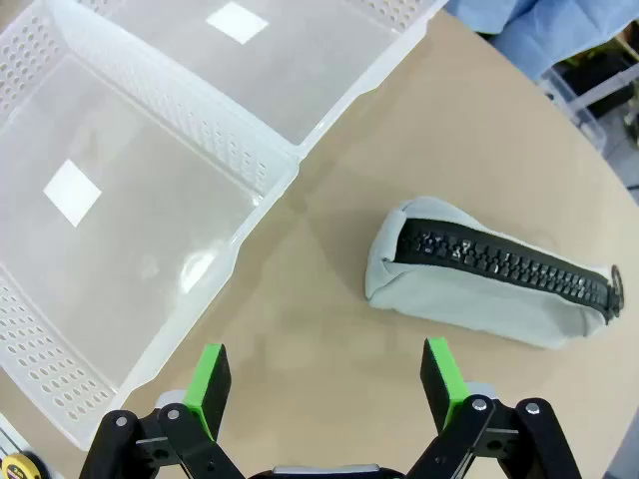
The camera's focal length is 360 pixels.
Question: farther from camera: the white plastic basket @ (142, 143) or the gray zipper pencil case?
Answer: white plastic basket

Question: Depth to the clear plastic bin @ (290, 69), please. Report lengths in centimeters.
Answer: 28.4

